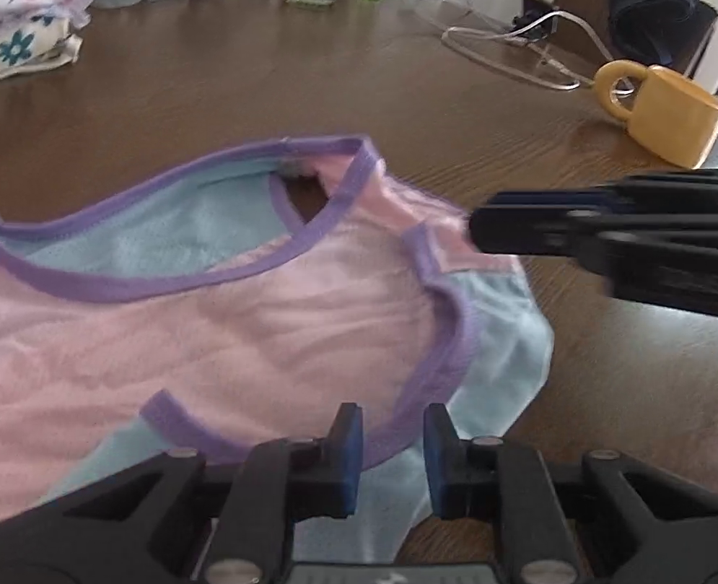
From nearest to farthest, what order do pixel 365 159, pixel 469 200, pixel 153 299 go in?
pixel 153 299
pixel 365 159
pixel 469 200

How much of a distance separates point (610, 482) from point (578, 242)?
4.02 inches

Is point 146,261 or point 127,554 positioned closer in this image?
point 127,554

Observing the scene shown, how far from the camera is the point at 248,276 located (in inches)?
8.61

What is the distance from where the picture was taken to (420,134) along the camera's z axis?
0.370m

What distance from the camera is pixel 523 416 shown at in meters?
0.198

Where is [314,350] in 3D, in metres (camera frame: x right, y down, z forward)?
(-0.016, 0.021, 0.196)

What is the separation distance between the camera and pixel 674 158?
1.520 feet

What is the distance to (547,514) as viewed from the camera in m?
0.072

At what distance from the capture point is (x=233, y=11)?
21.64 inches

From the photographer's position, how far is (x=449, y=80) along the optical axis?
481mm

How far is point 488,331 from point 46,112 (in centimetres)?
31.5

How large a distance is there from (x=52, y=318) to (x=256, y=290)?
84mm

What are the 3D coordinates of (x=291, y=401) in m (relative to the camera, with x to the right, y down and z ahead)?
(-0.023, 0.037, 0.180)

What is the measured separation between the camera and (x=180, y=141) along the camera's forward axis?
30.4cm

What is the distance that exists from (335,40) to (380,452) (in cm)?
46.8

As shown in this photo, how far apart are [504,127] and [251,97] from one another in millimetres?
203

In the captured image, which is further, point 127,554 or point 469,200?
point 469,200

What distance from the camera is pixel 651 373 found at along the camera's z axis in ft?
0.754

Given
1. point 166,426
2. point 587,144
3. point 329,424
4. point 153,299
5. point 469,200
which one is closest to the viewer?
point 166,426

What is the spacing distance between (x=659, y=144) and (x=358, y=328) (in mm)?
427

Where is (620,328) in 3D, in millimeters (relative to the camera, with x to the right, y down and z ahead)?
(133, 19, 251)
